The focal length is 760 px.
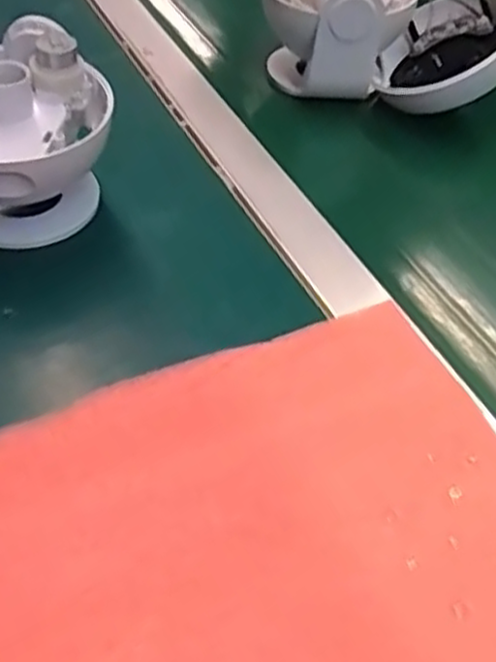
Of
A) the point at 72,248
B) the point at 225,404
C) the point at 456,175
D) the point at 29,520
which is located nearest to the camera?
the point at 29,520

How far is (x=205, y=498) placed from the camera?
332 mm

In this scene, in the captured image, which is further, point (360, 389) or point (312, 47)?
point (312, 47)

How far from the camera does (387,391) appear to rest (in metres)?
0.38

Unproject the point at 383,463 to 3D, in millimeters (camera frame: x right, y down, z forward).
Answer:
(61, 60, 353)

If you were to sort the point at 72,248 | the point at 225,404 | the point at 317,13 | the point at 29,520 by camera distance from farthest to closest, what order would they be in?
the point at 317,13 → the point at 72,248 → the point at 225,404 → the point at 29,520

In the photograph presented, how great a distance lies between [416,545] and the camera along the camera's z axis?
32.8 cm

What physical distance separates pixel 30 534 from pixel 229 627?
0.290 feet

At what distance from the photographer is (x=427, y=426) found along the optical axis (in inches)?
14.48

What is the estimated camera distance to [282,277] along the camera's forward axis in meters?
0.52

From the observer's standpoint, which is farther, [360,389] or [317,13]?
[317,13]

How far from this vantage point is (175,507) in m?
0.33

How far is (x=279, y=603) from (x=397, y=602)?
4.7 centimetres

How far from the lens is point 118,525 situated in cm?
32.0

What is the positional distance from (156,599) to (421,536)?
114 millimetres

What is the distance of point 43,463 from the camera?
33.3 centimetres

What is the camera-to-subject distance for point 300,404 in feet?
1.21

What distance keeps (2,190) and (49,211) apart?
59 mm

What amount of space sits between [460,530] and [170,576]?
123 mm

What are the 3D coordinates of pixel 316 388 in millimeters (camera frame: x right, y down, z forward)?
(33, 28, 376)

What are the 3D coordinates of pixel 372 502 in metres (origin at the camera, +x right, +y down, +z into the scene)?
(0.054, 0.074, 0.341)

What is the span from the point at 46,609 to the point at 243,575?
0.08 meters
